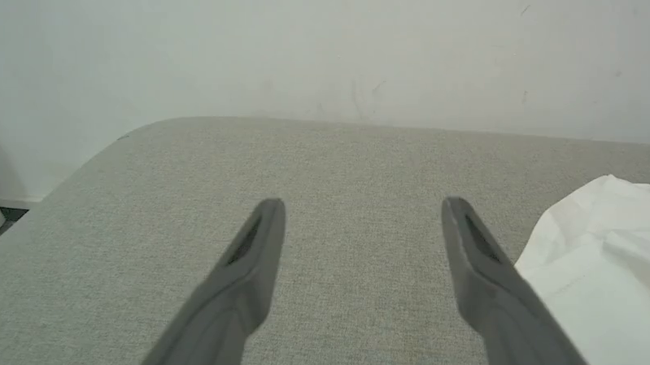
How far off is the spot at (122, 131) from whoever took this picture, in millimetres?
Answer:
780 mm
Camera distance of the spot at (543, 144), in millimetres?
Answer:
413 mm
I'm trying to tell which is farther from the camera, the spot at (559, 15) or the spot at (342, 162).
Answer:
the spot at (559, 15)
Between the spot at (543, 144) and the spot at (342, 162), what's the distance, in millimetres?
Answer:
222 mm
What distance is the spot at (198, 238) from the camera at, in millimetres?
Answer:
340 mm
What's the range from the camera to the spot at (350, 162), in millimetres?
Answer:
409 mm
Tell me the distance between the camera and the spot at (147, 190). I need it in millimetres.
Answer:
407 mm
